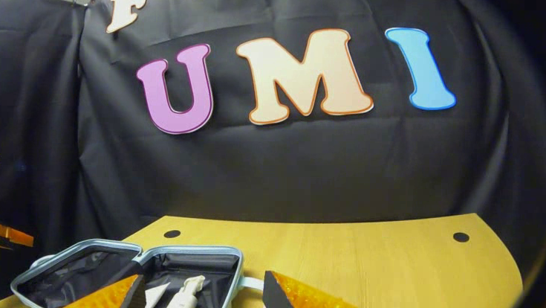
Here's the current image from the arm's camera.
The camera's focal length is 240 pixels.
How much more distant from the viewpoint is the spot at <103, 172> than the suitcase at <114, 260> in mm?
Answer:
441
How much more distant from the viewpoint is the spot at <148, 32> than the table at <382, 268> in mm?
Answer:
234
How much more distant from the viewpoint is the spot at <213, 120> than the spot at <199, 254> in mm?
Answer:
319
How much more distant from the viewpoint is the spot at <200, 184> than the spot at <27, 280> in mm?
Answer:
611
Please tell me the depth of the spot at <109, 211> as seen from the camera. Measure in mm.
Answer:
893
